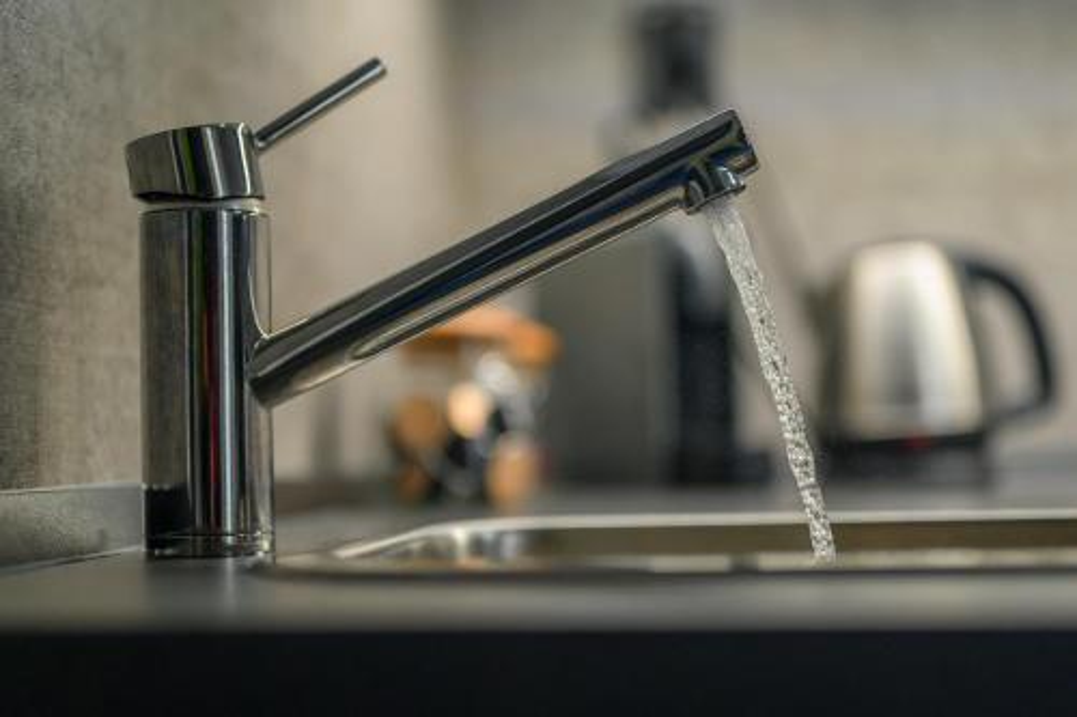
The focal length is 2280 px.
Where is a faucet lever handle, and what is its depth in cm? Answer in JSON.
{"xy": [319, 104], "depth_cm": 88.3}
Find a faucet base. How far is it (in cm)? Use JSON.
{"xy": [212, 545], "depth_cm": 83.6}
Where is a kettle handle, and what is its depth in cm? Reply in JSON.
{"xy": [1032, 336], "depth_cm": 165.7}
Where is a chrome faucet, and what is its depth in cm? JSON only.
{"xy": [274, 367], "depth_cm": 84.4}
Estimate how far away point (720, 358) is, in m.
1.626
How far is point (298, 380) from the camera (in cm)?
84.5
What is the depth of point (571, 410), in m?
1.674
